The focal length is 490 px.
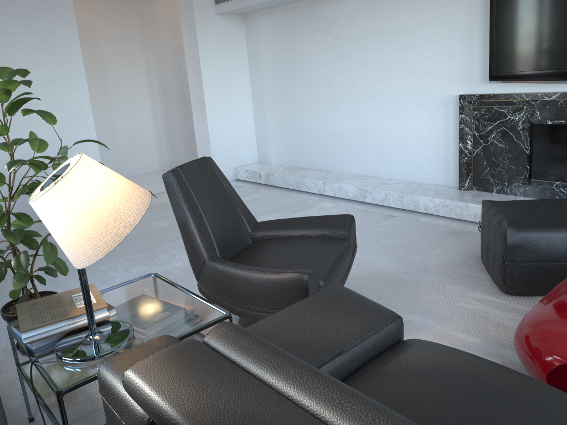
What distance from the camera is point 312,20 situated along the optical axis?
16.1ft

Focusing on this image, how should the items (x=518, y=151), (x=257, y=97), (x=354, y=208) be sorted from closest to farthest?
(x=518, y=151) < (x=354, y=208) < (x=257, y=97)

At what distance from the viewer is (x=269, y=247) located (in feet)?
8.08

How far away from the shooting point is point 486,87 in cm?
372

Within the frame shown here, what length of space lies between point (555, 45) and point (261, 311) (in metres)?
2.65

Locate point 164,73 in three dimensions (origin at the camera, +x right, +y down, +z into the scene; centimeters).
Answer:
(-166, -167, 684)

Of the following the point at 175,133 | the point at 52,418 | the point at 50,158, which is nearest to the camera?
the point at 52,418

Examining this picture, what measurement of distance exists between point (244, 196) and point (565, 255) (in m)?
3.15

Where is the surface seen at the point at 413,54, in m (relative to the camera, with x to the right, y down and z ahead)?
(1.10, -1.16, 4.13)

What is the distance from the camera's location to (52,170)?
14.8 feet

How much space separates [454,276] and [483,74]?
1.75 meters

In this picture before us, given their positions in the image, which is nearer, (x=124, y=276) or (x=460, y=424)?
(x=460, y=424)

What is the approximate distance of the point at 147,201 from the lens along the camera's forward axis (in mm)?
1498

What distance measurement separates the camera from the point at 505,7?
3381 millimetres

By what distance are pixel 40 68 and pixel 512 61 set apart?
3.87 m

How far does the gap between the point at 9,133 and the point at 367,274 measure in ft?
10.9

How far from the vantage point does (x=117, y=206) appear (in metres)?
1.42

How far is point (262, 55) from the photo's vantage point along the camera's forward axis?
559 centimetres

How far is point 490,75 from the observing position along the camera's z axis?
3.55 metres

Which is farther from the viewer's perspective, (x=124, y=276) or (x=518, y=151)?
(x=518, y=151)

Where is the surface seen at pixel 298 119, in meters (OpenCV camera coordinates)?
(0.16, -0.81, 5.38)

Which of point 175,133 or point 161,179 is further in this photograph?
point 175,133

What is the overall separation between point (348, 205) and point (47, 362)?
10.5 ft
